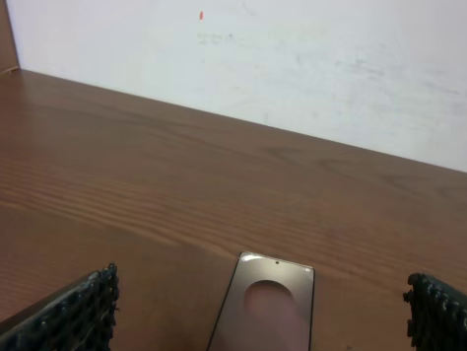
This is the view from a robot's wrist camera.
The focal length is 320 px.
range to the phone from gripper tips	19.3 centimetres
